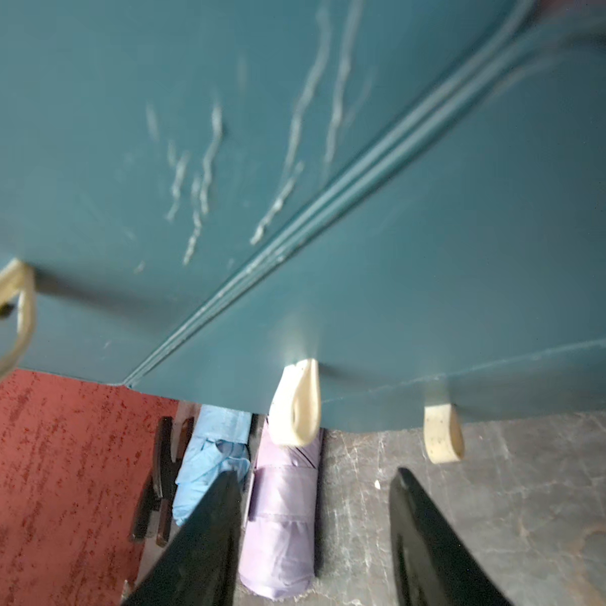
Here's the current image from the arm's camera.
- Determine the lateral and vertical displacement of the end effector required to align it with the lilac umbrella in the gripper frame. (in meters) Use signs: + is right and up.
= [-0.021, -0.148]
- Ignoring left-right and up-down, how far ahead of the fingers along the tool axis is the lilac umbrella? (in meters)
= 0.056
